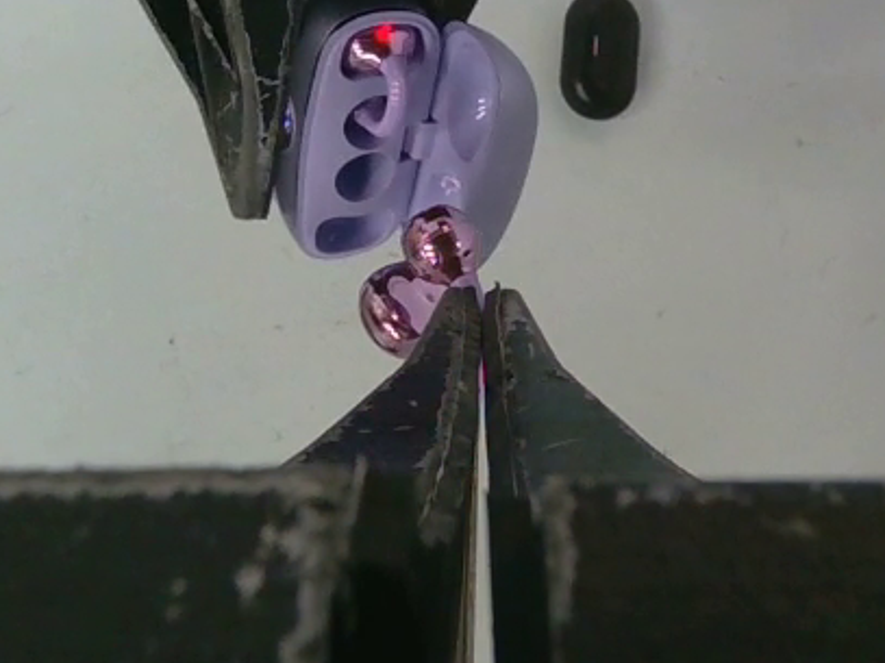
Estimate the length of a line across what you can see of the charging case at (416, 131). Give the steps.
Physical span ~ 4.9 cm
Edges: (288, 112), (531, 149)
Span in the image = sqrt((531 - 288)**2 + (149 - 112)**2) = 246 px
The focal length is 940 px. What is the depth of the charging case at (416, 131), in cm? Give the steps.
Depth = focal length * physical span / span in the image = 940 * 4.9 / 246 = 18.7 cm
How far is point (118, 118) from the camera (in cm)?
41.8
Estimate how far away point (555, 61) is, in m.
0.48
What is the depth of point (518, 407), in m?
0.09
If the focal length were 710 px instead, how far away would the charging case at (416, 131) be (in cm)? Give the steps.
Depth = focal length * physical span / span in the image = 710 * 4.9 / 246 = 14.1 cm
